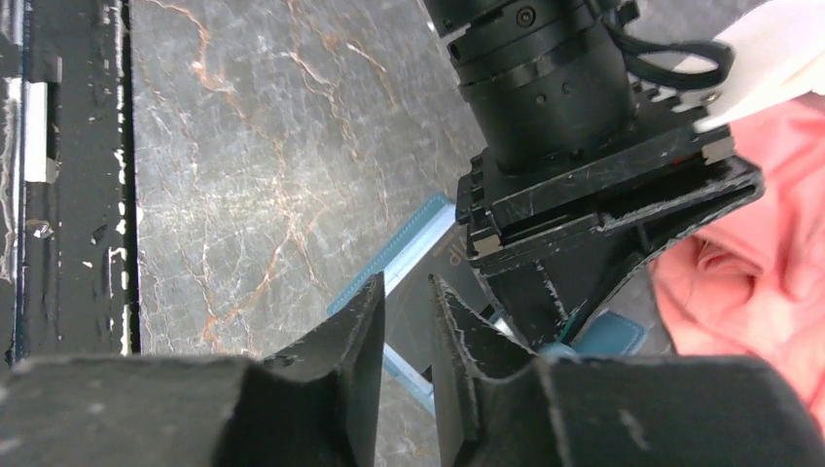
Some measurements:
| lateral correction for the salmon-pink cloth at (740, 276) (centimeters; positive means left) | -20.3 |
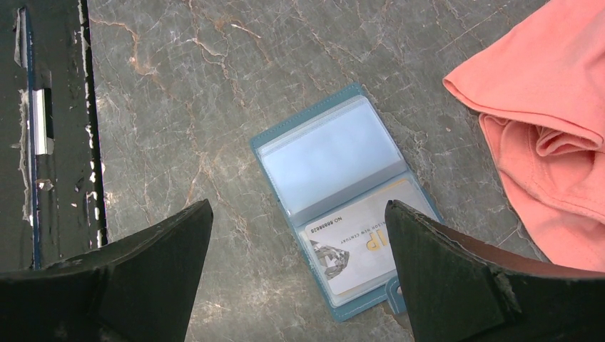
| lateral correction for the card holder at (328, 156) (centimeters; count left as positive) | -2.2 |
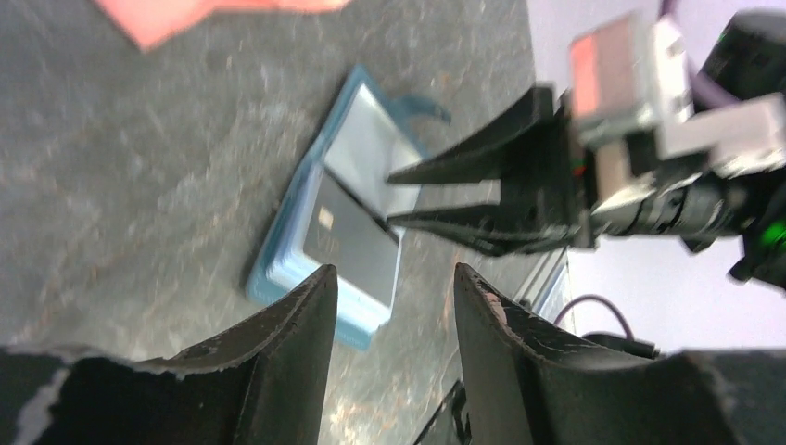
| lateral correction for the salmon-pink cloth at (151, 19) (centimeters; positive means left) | 9.8 |
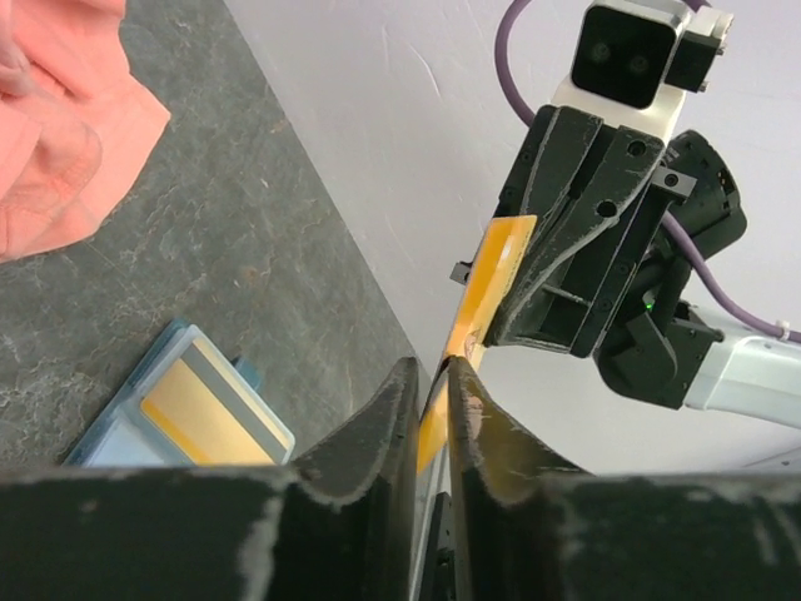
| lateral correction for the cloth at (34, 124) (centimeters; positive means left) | 15.1 |
